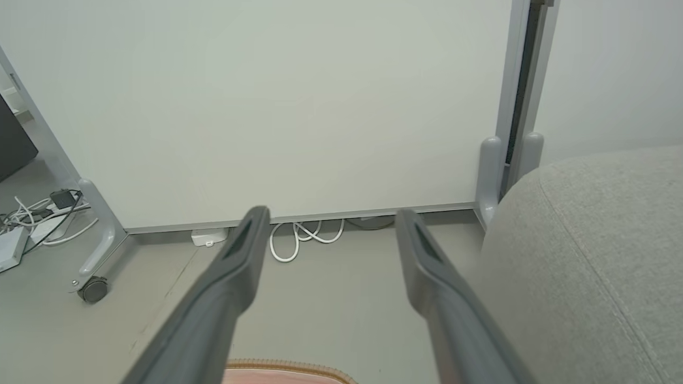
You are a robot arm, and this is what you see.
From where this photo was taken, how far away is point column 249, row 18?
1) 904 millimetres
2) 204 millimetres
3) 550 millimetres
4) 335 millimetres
3)
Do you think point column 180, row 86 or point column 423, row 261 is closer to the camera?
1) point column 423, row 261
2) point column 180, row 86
1)
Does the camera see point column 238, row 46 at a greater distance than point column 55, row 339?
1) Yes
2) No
2)
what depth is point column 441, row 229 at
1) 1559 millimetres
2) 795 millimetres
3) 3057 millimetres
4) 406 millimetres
2)
